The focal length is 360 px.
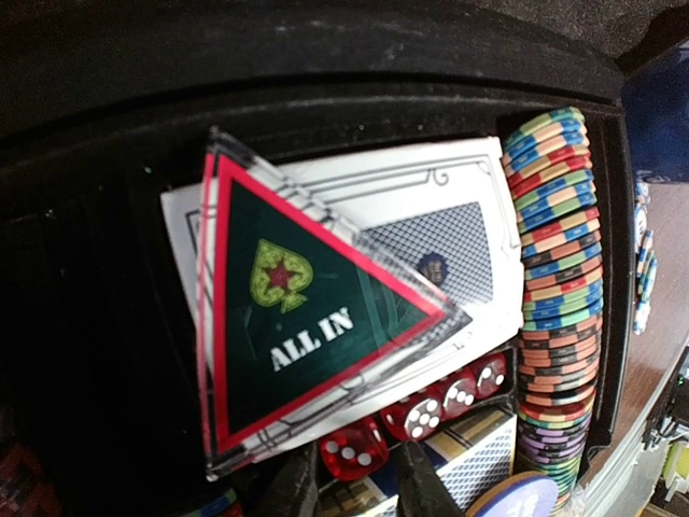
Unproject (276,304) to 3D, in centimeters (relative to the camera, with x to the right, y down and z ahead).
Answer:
(-1.5, 0.7, 7.0)

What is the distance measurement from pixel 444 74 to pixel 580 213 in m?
0.063

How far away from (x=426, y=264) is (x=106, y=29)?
82 millimetres

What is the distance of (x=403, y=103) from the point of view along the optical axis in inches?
2.76

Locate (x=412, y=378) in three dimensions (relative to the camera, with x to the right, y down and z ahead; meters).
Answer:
(0.015, 0.028, 0.091)

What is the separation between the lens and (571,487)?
0.133 m

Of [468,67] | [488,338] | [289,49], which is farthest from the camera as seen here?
[488,338]

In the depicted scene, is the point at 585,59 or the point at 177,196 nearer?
the point at 177,196

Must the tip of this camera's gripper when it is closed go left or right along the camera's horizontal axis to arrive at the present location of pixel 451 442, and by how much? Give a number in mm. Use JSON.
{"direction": "right", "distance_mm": 33}

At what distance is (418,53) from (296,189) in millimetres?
42

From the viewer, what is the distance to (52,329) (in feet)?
0.215

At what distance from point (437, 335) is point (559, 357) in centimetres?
6.0

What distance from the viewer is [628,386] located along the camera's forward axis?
0.262 meters

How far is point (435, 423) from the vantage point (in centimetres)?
10.9

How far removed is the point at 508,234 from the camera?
9.7cm

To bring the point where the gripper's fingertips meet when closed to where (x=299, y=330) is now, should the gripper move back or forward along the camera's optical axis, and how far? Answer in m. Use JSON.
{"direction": "back", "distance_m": 0.021}

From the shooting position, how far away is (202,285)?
65mm

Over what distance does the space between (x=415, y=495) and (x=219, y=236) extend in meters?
0.066

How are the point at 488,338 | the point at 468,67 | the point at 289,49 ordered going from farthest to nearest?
the point at 488,338 > the point at 468,67 > the point at 289,49

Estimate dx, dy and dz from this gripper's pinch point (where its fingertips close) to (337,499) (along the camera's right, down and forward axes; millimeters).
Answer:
(-6, 19, 5)

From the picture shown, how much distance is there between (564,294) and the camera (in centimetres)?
10.6

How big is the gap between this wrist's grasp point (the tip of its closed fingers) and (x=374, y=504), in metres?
0.019

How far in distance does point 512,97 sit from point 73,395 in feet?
0.454

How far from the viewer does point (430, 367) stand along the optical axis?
0.092 m

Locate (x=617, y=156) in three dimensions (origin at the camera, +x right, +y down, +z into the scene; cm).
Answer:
(12.8, -5.4, 13.8)

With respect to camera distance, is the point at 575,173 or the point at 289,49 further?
the point at 575,173

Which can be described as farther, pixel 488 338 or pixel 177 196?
pixel 488 338
